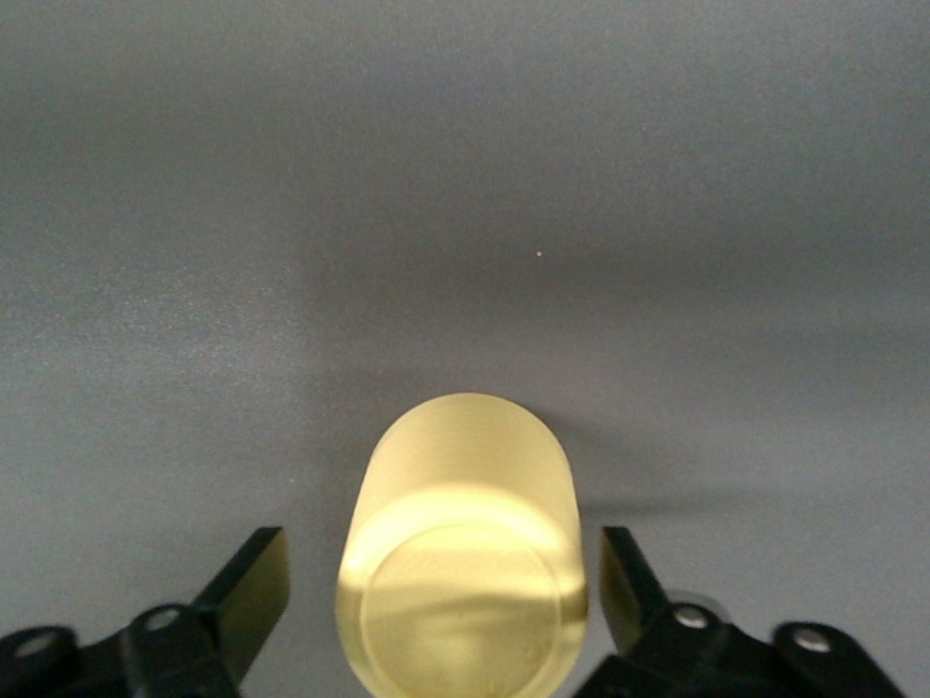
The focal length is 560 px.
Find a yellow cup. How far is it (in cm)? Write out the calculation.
Pixel: (462, 592)
Opposite edges: (346, 546), (580, 546)
Apparent size = 580 − 346 = 234 px
True size ≈ 5.4 cm
Distance from the camera = focal length × true size ÷ apparent size = 560 × 5.4 ÷ 234 = 12.9 cm
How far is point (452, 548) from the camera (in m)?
0.12
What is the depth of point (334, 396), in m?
0.20
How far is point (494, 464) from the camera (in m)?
0.14
